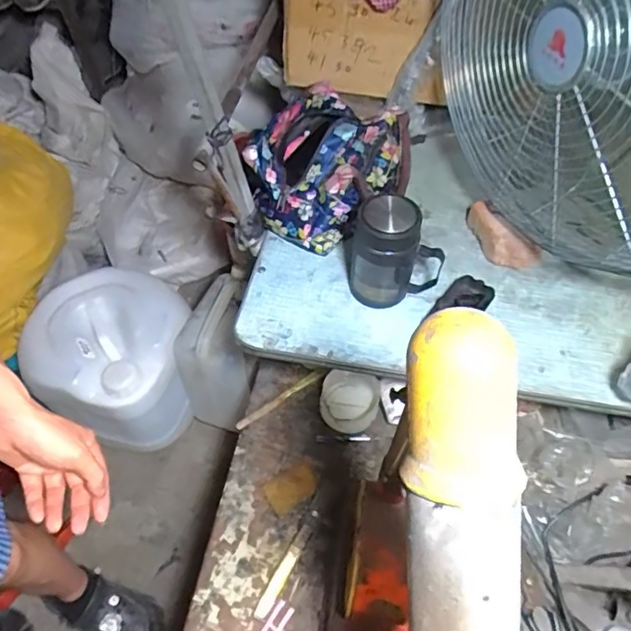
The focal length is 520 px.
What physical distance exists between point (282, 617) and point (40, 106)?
4.225 feet

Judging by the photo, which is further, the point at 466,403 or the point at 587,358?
the point at 587,358

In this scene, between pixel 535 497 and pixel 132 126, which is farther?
pixel 132 126

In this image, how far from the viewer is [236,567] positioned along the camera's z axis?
69.0 centimetres

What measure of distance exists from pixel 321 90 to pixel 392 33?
134 millimetres

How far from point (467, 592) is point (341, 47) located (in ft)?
2.53

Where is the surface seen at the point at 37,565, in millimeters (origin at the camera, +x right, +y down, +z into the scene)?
(-389, 350, 723)

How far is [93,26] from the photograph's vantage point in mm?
1435

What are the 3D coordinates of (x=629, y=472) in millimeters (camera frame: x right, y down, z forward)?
(451, 225, 741)

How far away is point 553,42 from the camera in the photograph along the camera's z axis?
1.675ft

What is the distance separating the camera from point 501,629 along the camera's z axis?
0.892 ft

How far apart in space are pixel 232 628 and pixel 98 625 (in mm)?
404

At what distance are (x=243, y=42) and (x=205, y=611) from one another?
120.2cm

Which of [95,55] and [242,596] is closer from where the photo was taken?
[242,596]

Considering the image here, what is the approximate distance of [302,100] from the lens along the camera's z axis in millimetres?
754

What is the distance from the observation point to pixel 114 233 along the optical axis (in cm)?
138.3

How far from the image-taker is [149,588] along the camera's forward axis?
1.01 meters

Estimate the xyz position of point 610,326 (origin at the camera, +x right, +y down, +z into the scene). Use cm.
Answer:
(38.7, 1.5, 67.8)

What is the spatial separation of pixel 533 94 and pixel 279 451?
0.58 metres

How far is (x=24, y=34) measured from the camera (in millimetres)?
1480

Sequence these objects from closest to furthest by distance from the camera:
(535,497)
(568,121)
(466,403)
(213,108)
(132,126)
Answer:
(466,403) < (568,121) < (213,108) < (535,497) < (132,126)

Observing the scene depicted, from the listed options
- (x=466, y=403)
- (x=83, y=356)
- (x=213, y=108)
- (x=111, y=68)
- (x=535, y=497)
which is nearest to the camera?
(x=466, y=403)

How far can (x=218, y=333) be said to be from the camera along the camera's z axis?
99.9cm
